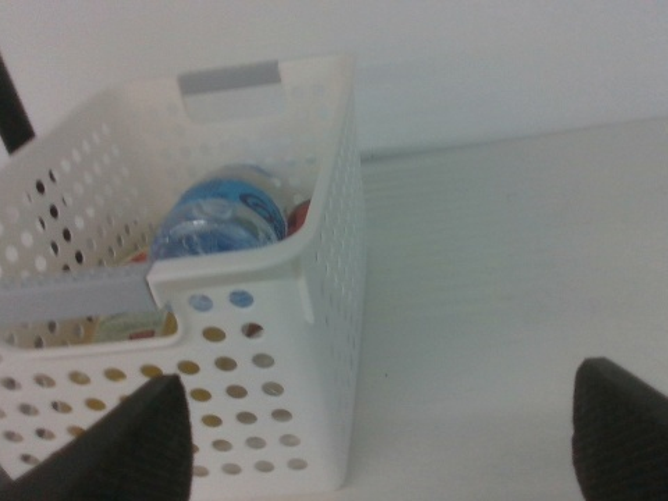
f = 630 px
What's the camera's distance to the surface at (61, 455)?
0.088 m
Which is farther from the spot the photo was taken from, the surface at (68, 28) or the surface at (50, 287)?
the surface at (68, 28)
depth of the surface at (152, 267)
0.218 m
Depth check: is the surface at (331, 25) in front of the surface at (57, 302) from the camera's point of view?
no
